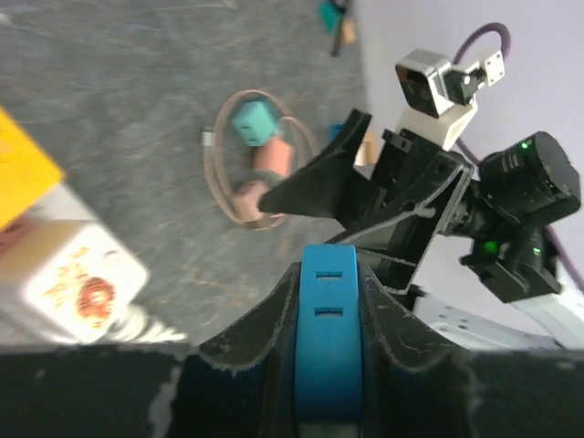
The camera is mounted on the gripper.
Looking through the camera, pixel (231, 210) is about 46.0 centimetres away.
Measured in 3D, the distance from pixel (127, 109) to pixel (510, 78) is 60.0 centimetres.
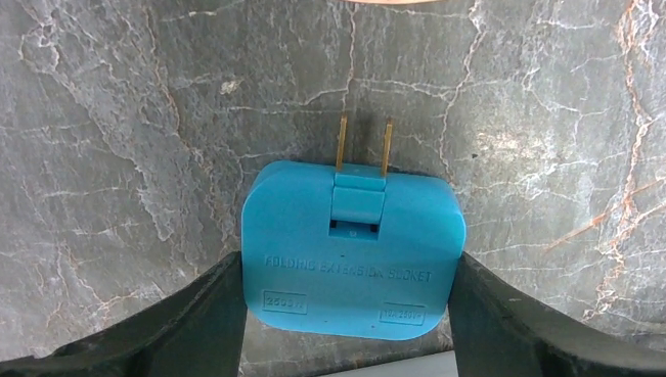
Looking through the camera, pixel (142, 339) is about 7.9 centimetres away.
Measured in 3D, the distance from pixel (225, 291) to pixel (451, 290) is 6.7 centimetres.
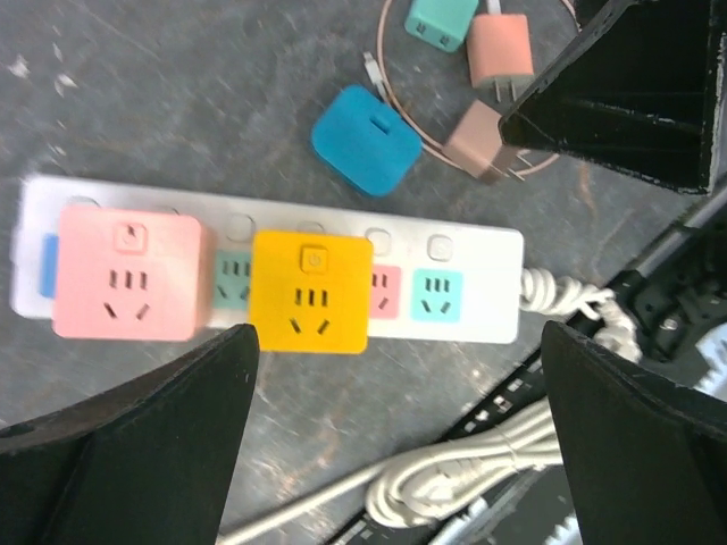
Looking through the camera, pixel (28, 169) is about 30.6 centimetres away.
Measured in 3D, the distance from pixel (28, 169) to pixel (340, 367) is 22.4 centimetres.
